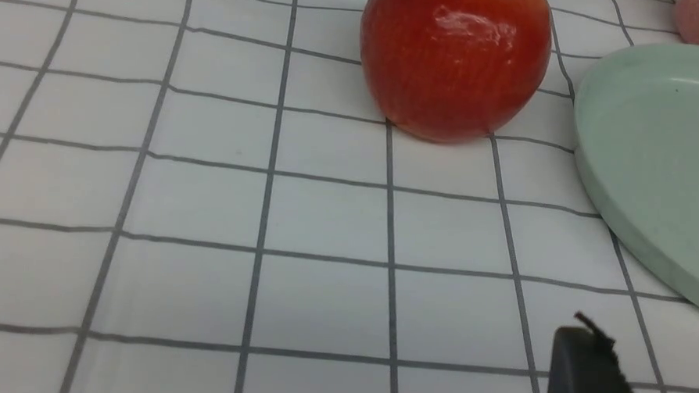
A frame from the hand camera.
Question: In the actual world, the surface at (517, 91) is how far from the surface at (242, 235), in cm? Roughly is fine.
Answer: 12 centimeters.

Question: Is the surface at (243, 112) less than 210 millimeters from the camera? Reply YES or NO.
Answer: NO.

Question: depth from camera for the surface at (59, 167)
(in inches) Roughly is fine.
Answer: 10 inches.

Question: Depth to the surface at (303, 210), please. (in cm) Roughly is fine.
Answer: 26 centimeters.

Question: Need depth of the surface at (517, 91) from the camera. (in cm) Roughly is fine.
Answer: 27 centimeters.

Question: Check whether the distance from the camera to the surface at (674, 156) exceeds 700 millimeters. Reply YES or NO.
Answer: NO.

